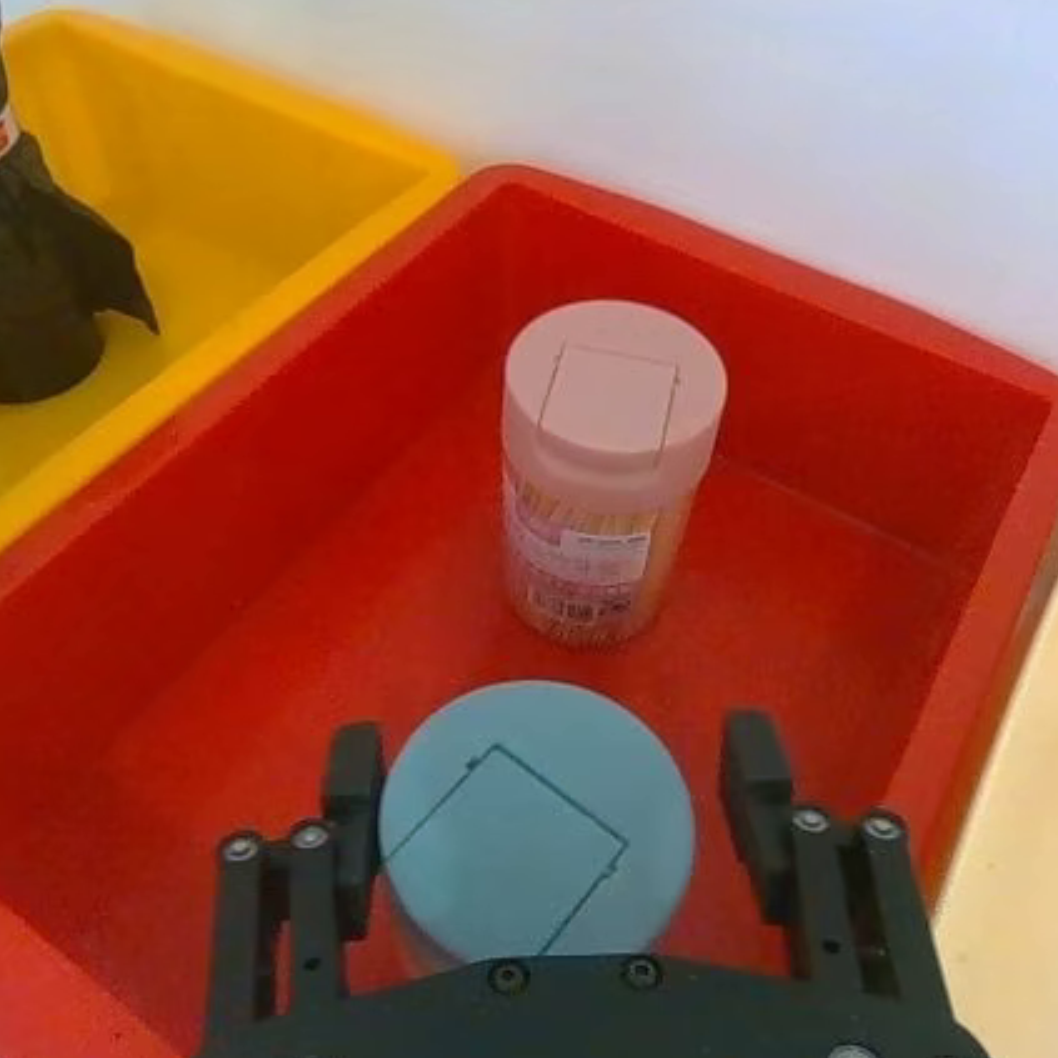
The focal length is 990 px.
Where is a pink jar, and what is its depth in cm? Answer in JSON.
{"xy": [611, 461], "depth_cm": 20.6}
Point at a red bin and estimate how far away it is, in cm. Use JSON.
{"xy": [849, 373], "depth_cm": 26.4}
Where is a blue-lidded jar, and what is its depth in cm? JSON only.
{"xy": [523, 864], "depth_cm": 15.3}
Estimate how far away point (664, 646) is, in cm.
26.7
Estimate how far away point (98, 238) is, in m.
0.30
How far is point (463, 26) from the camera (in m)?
0.29
